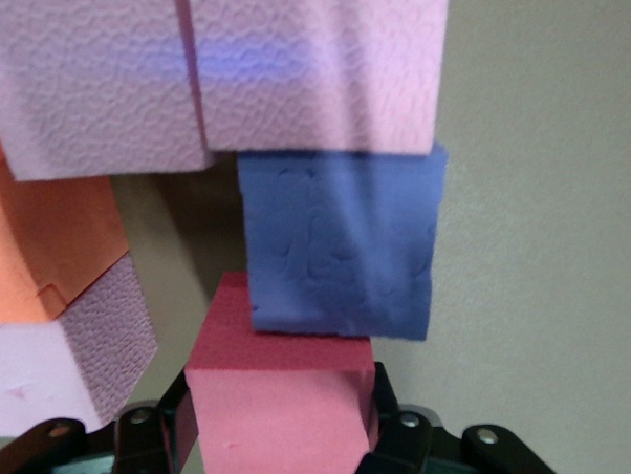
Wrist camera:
* **nearer the camera, pixel (x=566, y=452) or the red block at pixel (x=282, y=435):** The red block at pixel (x=282, y=435)
* **nearer the camera, pixel (x=124, y=338) or pixel (x=373, y=316):** Pixel (x=373, y=316)
* **nearer the camera, pixel (x=531, y=369) or pixel (x=238, y=101):** Pixel (x=238, y=101)
